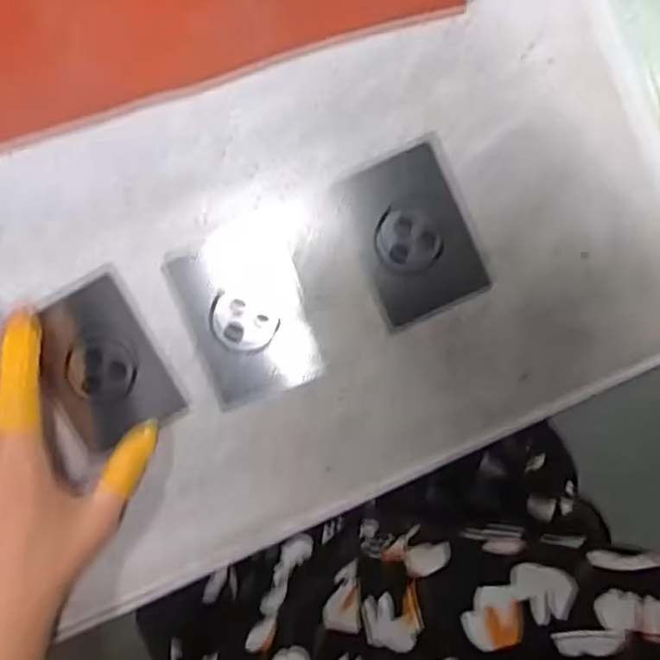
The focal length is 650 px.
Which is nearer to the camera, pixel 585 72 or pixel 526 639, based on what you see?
pixel 526 639

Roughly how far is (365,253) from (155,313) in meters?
0.12

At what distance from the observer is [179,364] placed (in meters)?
0.35

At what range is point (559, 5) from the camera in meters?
0.34

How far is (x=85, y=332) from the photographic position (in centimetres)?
35.5

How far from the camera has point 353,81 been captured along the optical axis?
1.137ft

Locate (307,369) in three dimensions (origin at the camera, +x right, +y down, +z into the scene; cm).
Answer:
(-1.3, 2.2, 35.9)

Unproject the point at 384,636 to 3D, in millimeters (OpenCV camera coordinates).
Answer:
(20, 111, 236)

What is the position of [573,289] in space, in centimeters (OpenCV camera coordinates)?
(13.3, -2.2, 35.7)

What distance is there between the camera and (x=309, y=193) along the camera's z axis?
0.35 m

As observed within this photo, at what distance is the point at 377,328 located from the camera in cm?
35.9

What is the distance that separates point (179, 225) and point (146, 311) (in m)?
0.05

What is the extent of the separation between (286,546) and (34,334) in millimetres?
234

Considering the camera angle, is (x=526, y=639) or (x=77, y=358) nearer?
(x=526, y=639)

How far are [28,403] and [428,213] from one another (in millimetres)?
226

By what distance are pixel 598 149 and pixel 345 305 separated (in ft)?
0.53

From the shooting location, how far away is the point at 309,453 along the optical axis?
0.36 meters

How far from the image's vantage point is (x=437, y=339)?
36.1 centimetres

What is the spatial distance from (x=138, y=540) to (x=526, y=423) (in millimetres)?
226

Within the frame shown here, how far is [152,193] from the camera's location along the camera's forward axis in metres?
0.35

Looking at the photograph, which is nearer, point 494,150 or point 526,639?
point 526,639
